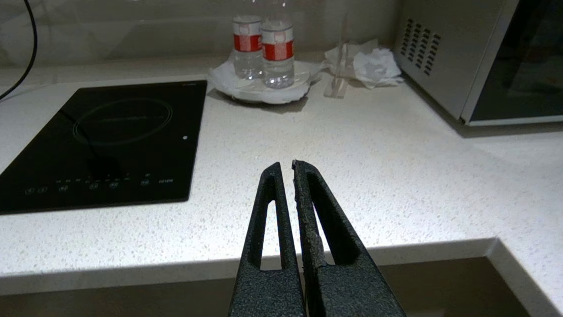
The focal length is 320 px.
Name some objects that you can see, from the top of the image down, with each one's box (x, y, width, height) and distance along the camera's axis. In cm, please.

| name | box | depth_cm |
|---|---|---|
| clear plastic water bottle | [261, 0, 34, 89] | 59.4 |
| clear plastic water bottle | [232, 0, 31, 79] | 68.3 |
| crumpled white tissue | [322, 39, 81, 50] | 73.0 |
| white plate | [208, 60, 105, 44] | 69.2 |

